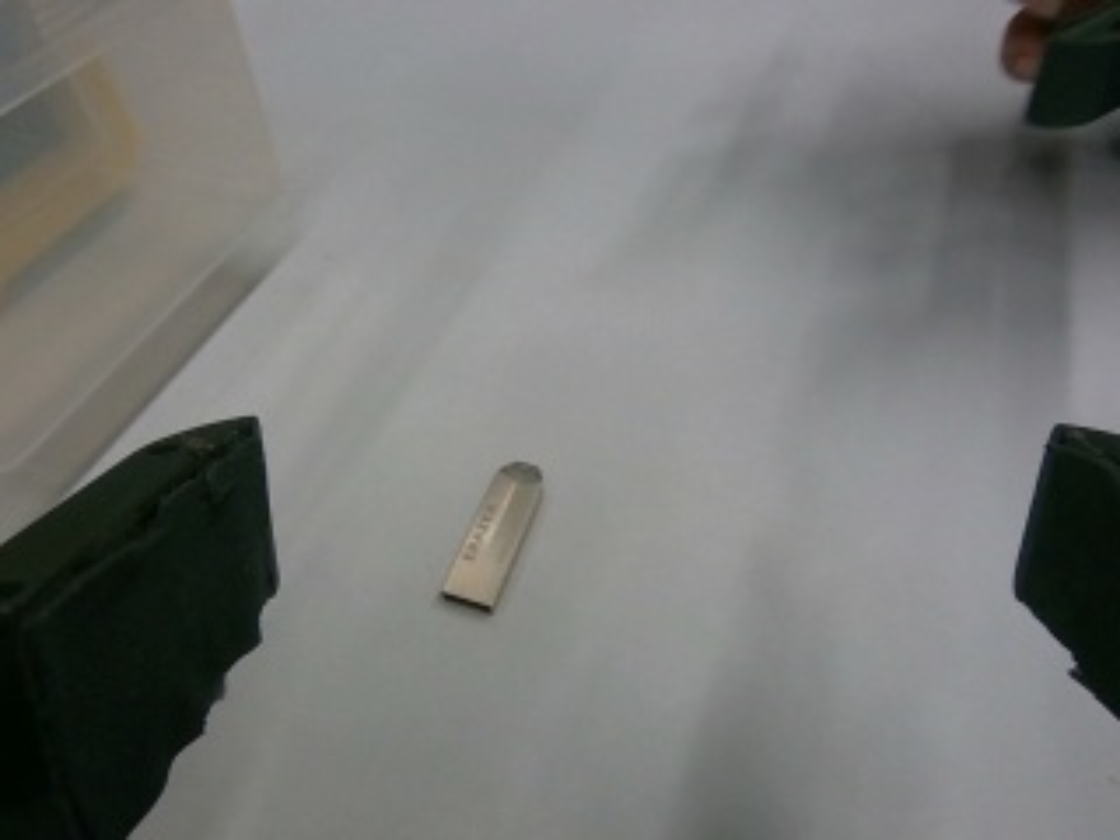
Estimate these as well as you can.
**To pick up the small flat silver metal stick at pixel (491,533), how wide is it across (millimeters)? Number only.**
13

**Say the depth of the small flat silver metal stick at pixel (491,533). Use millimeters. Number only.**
175

